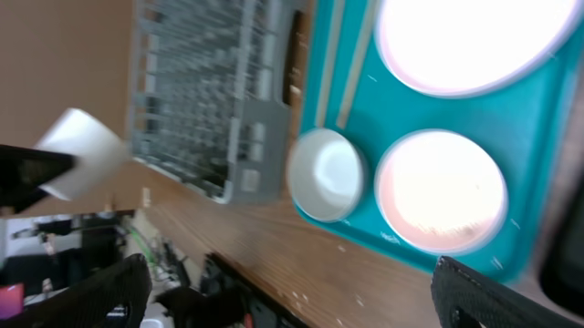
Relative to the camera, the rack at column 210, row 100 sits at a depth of 64 centimeters.
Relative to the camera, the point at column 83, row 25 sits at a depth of 75 centimeters.
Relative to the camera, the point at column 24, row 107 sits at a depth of 70 centimeters.
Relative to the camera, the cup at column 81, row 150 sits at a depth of 32 centimeters.
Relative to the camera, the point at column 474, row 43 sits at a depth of 30 centimeters.
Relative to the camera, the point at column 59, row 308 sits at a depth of 6 centimeters.
